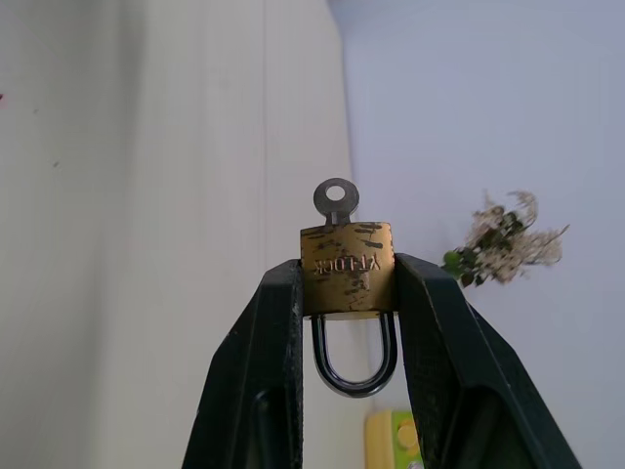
Where along the depth axis is pixel <511, 229>, counting from the camera? Use millimetres. A rough figure will do. Number only. 561
How much distance separates the camera from the key @ <335, 201>? Use millimetres. A rough figure will do. Number only. 108
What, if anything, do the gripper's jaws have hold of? The gripper is holding a worn brass padlock with a key in it.
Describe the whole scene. Two dark gripper jaws hold a small brass padlock in the middle of the view, with its shackle pointing down and a key sticking out of the top. Behind it are pale, plain surfaces, with a blurry sprig of cream flowers and green leaves on the right. Part of a yellow and green object shows near the bottom.
How far is pixel <129, 200> located from the brass padlock @ <347, 269>? Use millimetres. A rough figure will do. Number only. 147
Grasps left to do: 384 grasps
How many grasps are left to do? There are 384 grasps left to do.
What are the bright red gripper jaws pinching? The jaws are black, not red; they're pinching a padlock.
the depth at pixel <495, 380>? Use millimetres. A rough figure will do. Number only. 60
